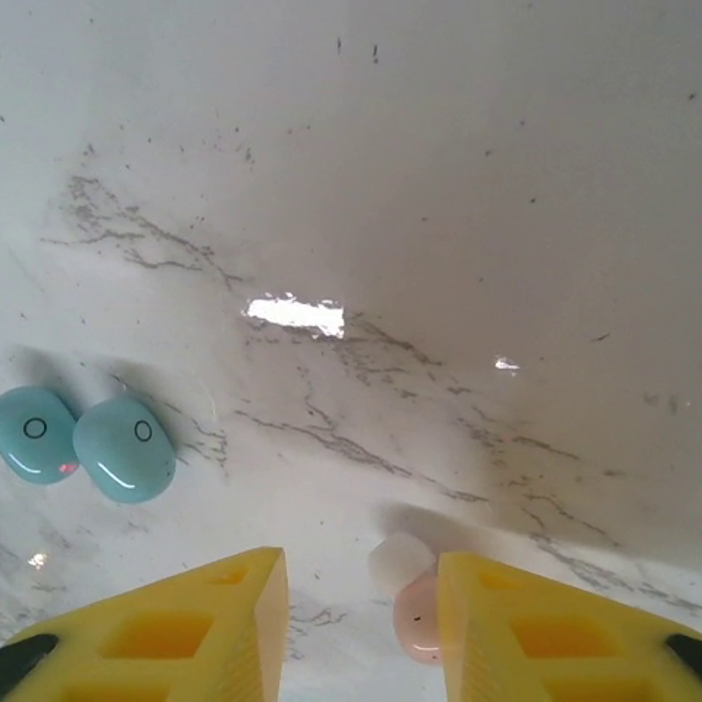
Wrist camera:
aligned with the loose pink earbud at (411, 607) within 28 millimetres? yes
